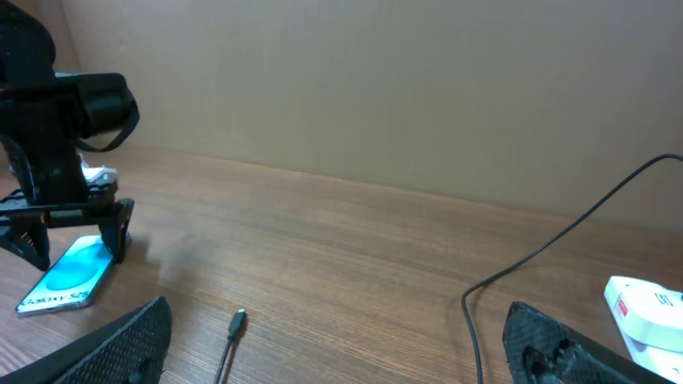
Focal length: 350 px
Prompt: am i right that point (379,108) is further from camera than point (79,20)
Response: no

Prompt: am i right that point (224,315) is further from camera than point (623,140)
Response: no

Prompt: What's the z-distance of point (469,150) from the camera (cm)? Reply in plain English.
Response: Roughly 57.3 cm from the viewpoint.

Prompt: How distant is point (379,108) from point (453,66) (cm)? Reply in plain English.
Response: Estimated: 13.7 cm.

Prompt: Distance of point (653,163) from the lens (cm)? Reply in plain English.
Response: About 47.6 cm.

Prompt: If I drew a straight line from point (653,163) to point (224,315), how long would it be (cm)? Reply in plain English.
Response: Looks like 59.2 cm.

Prompt: How much is the distance from point (623,140) to point (469,150) (cm)? Reply in plain English.
Response: 20.6 cm

